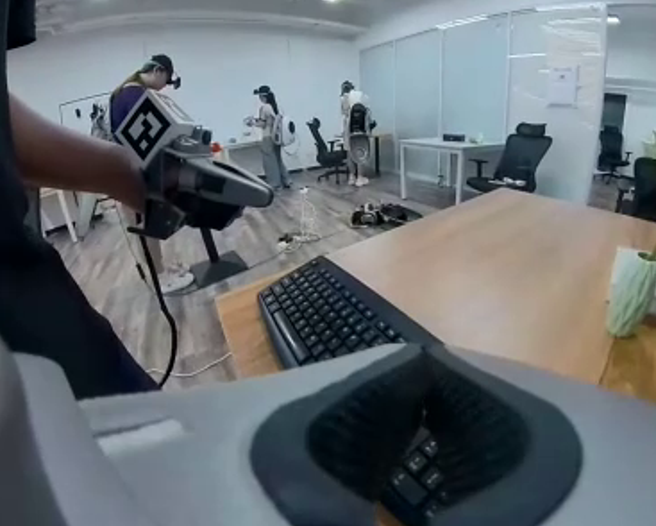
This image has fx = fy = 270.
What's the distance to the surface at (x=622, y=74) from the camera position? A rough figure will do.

It's about 1.8 metres away.

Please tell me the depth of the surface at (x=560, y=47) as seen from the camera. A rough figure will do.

The depth is 1.5 metres.

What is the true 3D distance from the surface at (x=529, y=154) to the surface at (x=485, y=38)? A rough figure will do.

I get 1.9 metres.

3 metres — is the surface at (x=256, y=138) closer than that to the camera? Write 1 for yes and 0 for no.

0

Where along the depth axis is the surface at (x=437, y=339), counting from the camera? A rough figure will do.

Its depth is about 0.3 metres.

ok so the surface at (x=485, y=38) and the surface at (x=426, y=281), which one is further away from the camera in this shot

The farther one is the surface at (x=485, y=38).

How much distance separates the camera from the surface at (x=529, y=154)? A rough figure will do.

Its depth is about 1.9 metres.

